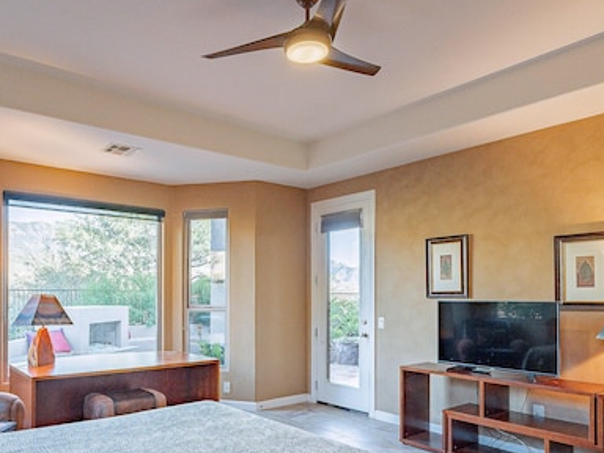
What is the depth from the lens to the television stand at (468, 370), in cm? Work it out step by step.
Edge pixels: (446, 368), (490, 371)
Actual size across the line of sight: about 37.3 cm
Size in the image = sqrt((490 - 446)^2 + (371 - 368)^2) = 44 px
Focal length: about 470 px
Distance from the camera = focal length * actual size / size in the image = 470 * 37.3 / 44 = 398.4 cm
